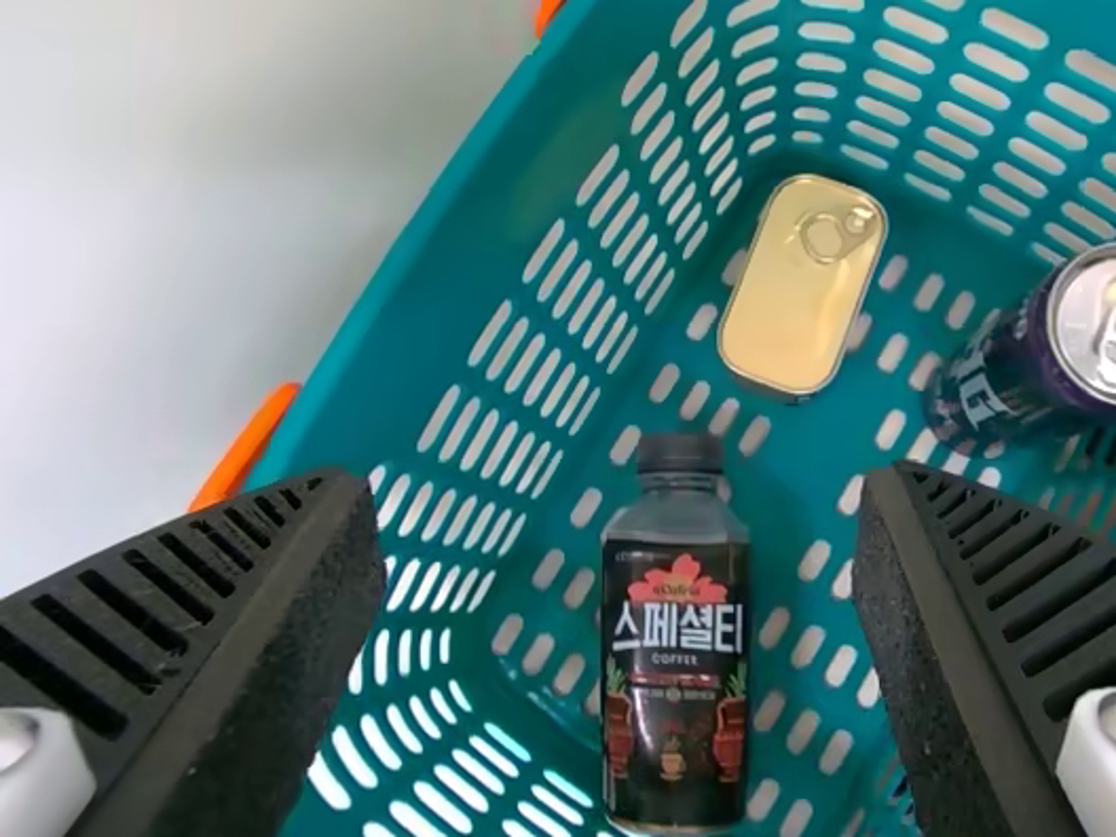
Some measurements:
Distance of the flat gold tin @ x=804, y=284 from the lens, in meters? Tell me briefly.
The flat gold tin @ x=804, y=284 lies at roughly 0.376 m from the camera.
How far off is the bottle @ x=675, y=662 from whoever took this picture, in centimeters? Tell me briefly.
The camera sees the bottle @ x=675, y=662 at a depth of 33.1 cm.
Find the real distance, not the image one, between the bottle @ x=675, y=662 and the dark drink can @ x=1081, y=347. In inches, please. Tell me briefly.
The bottle @ x=675, y=662 and the dark drink can @ x=1081, y=347 sit about 7.5 in from each other.
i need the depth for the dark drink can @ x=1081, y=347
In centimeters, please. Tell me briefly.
The estimated depth of the dark drink can @ x=1081, y=347 from the camera is 26.3 cm.
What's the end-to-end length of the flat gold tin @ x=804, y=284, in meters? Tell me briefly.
The longest side of the flat gold tin @ x=804, y=284 is approximately 0.102 m.
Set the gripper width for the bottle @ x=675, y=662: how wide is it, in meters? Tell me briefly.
From the image, the width of the bottle @ x=675, y=662 is estimated at 0.060 m.
